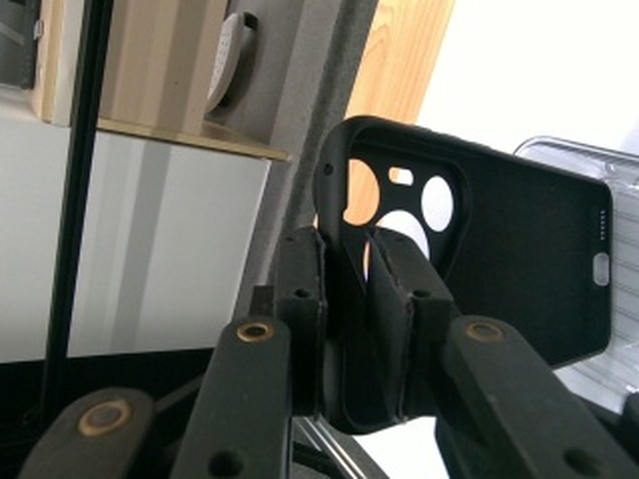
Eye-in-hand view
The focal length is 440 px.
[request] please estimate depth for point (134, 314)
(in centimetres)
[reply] About 133.9 centimetres.
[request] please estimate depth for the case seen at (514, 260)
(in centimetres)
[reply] About 16.5 centimetres.
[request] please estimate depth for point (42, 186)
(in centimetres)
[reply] About 104.5 centimetres.
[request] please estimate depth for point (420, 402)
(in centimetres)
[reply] About 8.0 centimetres.
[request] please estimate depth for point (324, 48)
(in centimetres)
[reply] About 137.5 centimetres.
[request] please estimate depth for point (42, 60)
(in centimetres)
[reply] About 103.0 centimetres.
